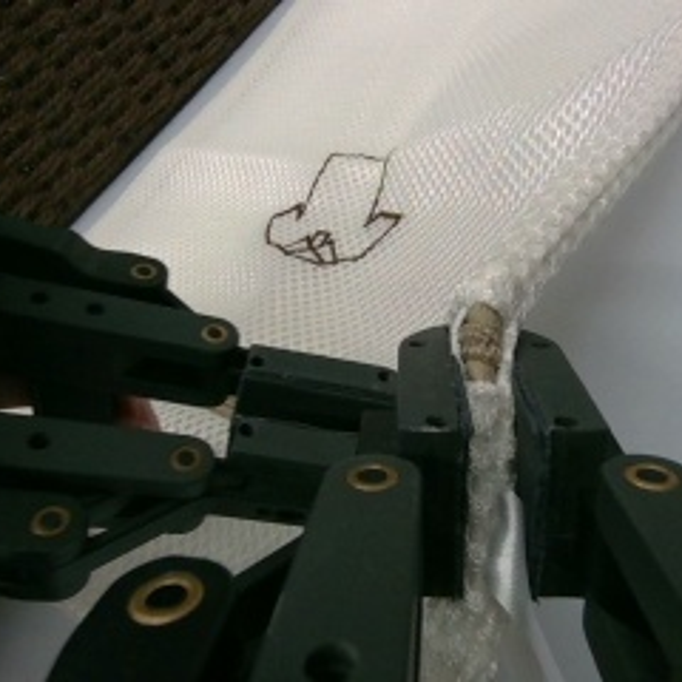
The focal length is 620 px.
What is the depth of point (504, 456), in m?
0.090
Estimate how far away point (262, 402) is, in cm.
13.1
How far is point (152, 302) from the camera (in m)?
0.154
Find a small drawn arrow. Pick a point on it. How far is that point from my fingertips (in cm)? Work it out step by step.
Where the fingertips would meet: pixel (467, 388), depth ≈ 11.2 cm
Small drawn arrow: pixel (333, 225), depth ≈ 23.9 cm
Forward = object depth - fingertip depth = 23.9 - 11.2 = 12.7 cm
Right of the fingertips ≈ -4.1 cm
Down from the fingertips ≈ -5.3 cm
Straight-line distance = √(forward² + right² + down²) = √(12.7² + (-4.1)² + (-5.3)²) = 14.4 cm
